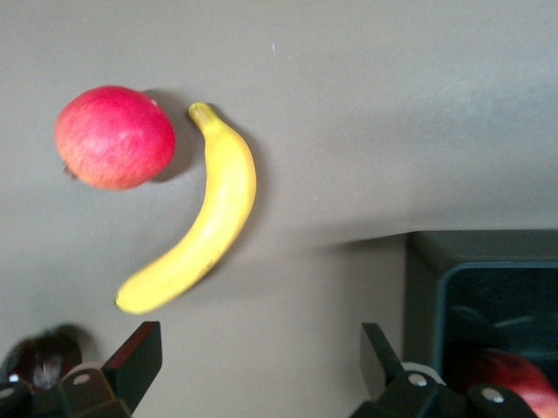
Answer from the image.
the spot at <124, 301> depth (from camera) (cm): 28.6
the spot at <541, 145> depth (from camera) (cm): 25.8
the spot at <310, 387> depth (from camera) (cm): 32.0
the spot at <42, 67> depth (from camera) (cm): 28.6
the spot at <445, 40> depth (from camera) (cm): 25.1
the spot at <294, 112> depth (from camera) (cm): 27.2
